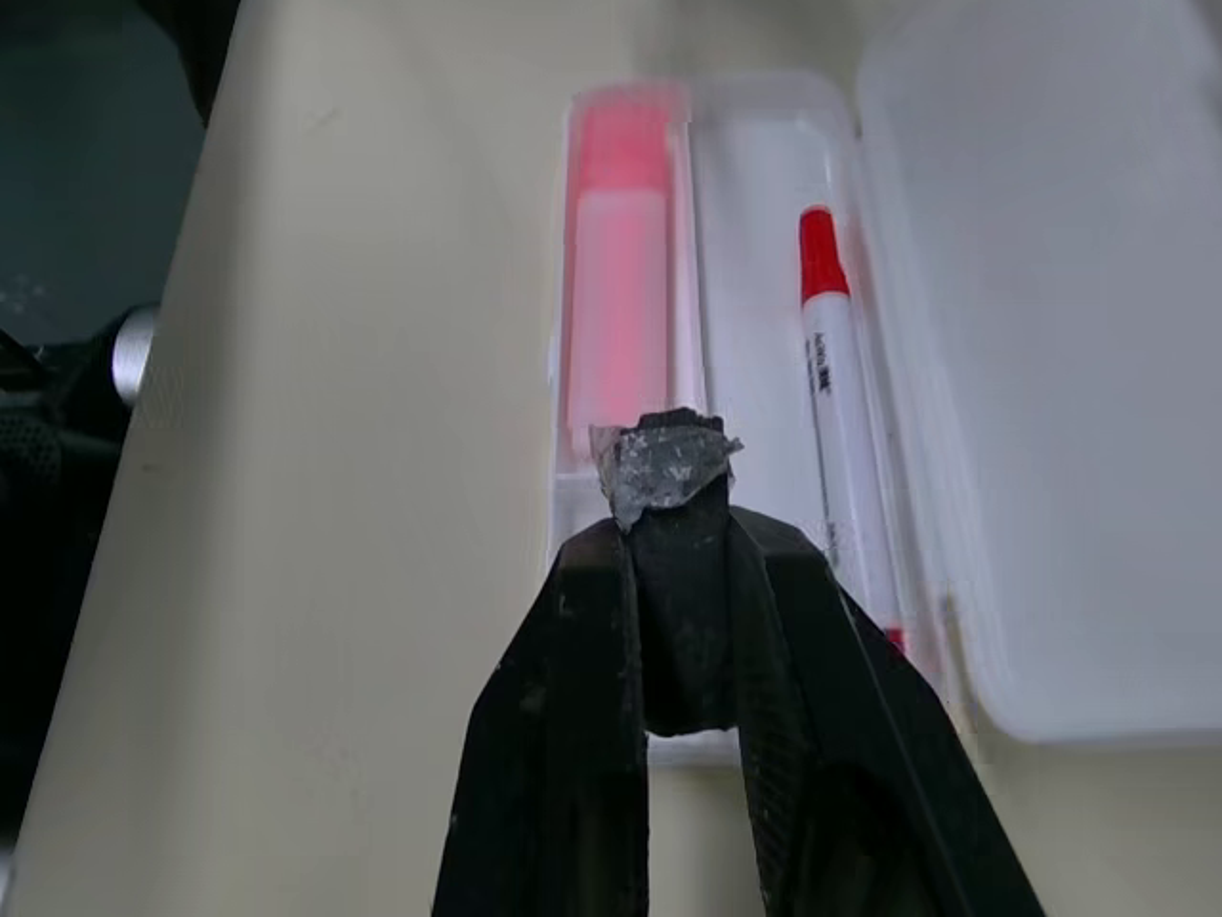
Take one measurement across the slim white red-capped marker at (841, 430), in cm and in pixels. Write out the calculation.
Actual size: about 1.2 cm
Opposite edges: (818, 434), (869, 427)
Size in pixels = sqrt((869 - 818)^2 + (434 - 427)^2) = 51 px
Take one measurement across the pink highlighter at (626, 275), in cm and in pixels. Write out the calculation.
Actual size: about 2.7 cm
Opposite edges: (572, 275), (669, 276)
Size in pixels = sqrt((669 - 572)^2 + (276 - 275)^2) = 97 px
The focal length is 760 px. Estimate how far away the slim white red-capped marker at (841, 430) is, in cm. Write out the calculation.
Depth = focal length * actual size / size in pixels = 760 * 1.2 / 51 = 17.9 cm
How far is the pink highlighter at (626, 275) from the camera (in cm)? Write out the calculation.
Depth = focal length * actual size / size in pixels = 760 * 2.7 / 97 = 21.2 cm
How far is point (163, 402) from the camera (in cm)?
21.8
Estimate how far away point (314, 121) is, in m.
0.26
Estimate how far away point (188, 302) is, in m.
0.23
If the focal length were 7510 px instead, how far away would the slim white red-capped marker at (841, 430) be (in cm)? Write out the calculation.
Depth = focal length * actual size / size in pixels = 7510 * 1.2 / 51 = 176.7 cm
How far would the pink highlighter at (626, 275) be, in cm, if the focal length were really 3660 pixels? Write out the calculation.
Depth = focal length * actual size / size in pixels = 3660 * 2.7 / 97 = 101.9 cm
